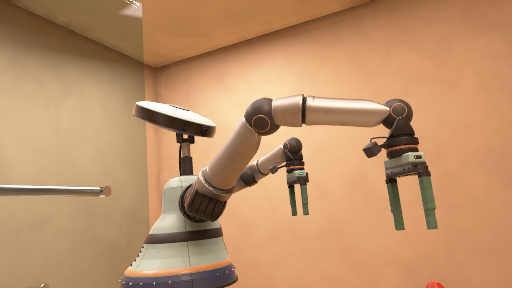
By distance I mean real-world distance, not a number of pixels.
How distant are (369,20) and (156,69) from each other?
2.165m

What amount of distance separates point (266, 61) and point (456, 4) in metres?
1.526

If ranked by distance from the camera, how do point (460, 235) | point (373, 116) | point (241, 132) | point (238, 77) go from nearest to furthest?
1. point (373, 116)
2. point (241, 132)
3. point (460, 235)
4. point (238, 77)

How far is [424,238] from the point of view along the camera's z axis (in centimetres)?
261.6

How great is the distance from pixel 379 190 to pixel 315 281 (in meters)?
0.864

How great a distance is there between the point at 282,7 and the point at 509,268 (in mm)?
2420

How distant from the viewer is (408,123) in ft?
2.489

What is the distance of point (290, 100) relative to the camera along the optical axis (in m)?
0.811

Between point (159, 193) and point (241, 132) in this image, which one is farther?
point (159, 193)

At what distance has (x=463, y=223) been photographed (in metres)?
2.524

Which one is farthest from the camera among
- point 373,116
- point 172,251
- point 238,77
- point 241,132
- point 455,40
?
point 238,77

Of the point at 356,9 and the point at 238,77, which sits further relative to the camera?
the point at 238,77

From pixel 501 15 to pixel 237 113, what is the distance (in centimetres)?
212.8

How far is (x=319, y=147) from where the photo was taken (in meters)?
3.032

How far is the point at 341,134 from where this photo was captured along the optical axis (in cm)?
296.6

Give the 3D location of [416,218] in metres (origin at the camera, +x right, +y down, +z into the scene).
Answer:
(1.139, 0.529, 2.654)

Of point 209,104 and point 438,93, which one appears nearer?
point 438,93

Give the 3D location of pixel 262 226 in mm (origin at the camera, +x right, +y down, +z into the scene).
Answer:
(55, 698, 3163)

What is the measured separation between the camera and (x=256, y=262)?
3145 millimetres

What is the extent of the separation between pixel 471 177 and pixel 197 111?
2.356 m

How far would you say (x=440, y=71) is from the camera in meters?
2.707

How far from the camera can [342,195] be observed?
2902 mm

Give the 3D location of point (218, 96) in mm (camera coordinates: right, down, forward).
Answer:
(-354, -448, 3526)
